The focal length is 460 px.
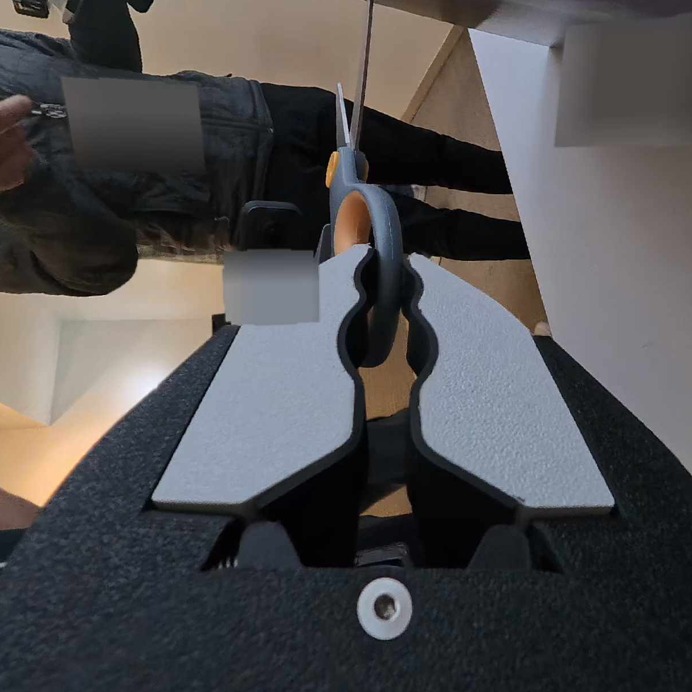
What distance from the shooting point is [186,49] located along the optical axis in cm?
175.2

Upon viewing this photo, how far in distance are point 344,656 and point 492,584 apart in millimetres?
17

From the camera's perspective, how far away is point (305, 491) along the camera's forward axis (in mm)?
69

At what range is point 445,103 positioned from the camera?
75.18 inches

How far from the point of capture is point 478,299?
0.102 metres

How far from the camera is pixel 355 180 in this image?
0.170m

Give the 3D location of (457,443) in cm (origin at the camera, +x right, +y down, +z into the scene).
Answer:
(1.8, 1.4, 7.3)

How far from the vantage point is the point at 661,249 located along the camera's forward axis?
0.277 m

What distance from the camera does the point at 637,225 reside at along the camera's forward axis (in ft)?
0.962

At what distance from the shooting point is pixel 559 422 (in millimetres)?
74

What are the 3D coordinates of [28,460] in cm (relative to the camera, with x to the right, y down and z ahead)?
(-265.4, 91.3, 443.1)

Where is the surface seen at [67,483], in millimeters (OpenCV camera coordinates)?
(-38, 18, 72)

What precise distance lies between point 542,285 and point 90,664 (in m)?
0.403

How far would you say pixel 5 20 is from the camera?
164.4cm
